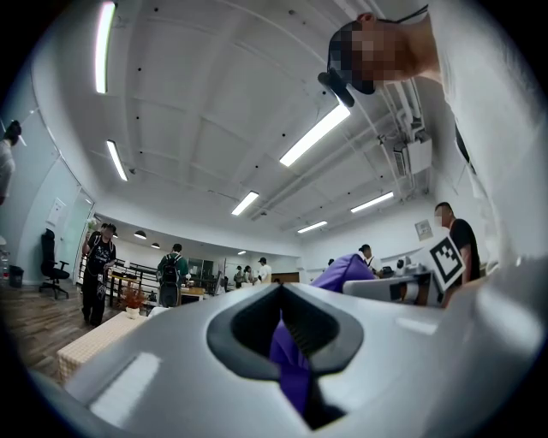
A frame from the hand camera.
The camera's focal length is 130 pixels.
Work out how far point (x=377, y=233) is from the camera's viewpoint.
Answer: 151.0 in.
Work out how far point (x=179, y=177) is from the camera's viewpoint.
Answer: 126.5 in.
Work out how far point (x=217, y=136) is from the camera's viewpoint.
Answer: 90.0 in.
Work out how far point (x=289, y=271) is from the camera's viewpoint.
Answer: 233.2 in.
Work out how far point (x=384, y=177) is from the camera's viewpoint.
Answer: 111.2 in.
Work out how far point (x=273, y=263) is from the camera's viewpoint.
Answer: 230.6 in.
